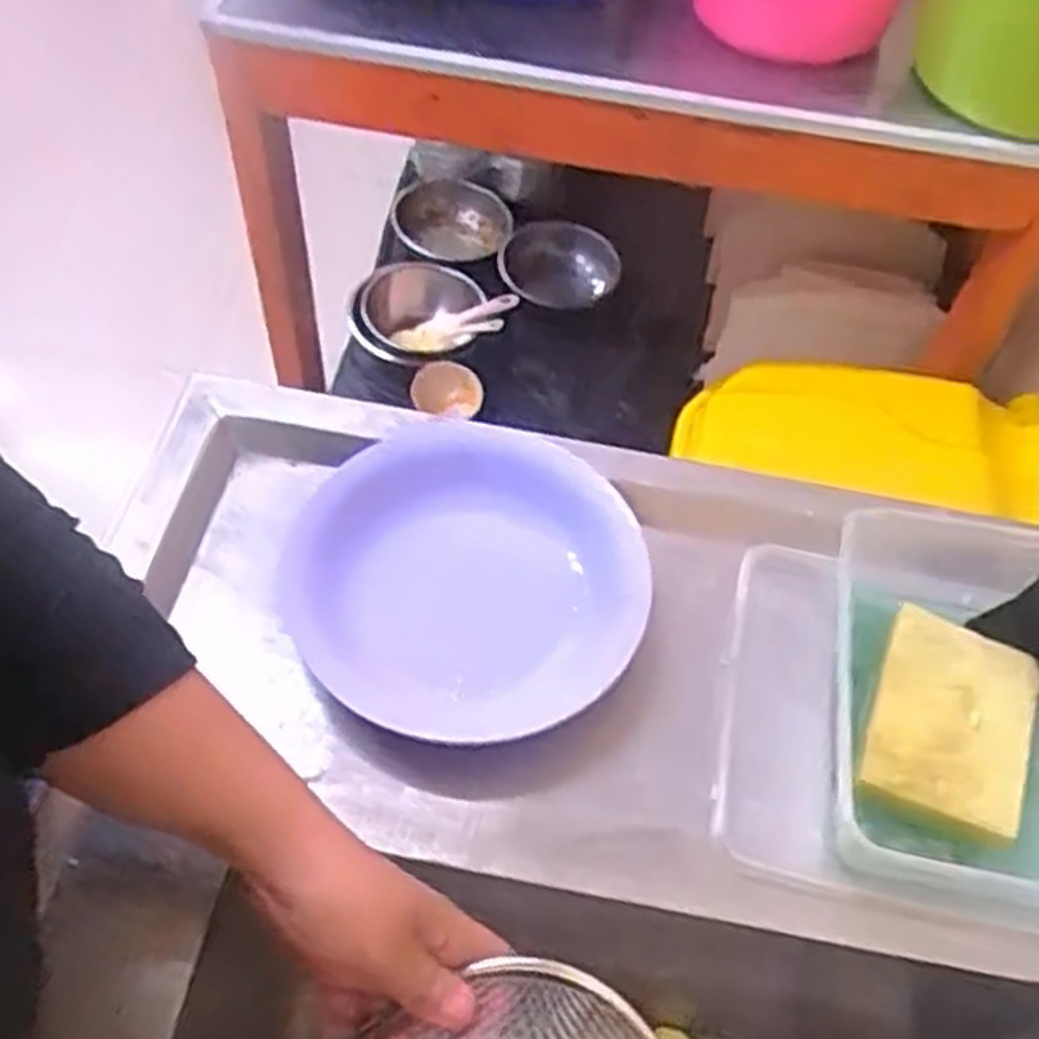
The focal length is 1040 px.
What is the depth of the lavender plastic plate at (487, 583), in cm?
57.9
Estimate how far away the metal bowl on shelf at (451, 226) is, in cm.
170.4
